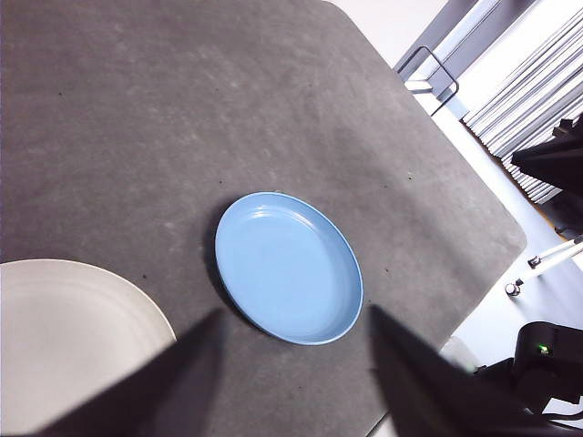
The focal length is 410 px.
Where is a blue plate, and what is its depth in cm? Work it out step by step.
Position in the image: (290, 272)
Opposite edges: (228, 208), (348, 329)
Size in pixels = √((348 - 228)² + (329 - 208)²) = 170 px
Actual size ≈ 19.4 cm
Depth = focal length × actual size / size in pixels = 410 × 19.4 / 170 = 46.8 cm
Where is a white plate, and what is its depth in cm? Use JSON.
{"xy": [79, 327], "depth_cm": 34.6}
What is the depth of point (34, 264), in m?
0.34
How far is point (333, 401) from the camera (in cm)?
43.7
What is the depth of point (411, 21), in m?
1.63
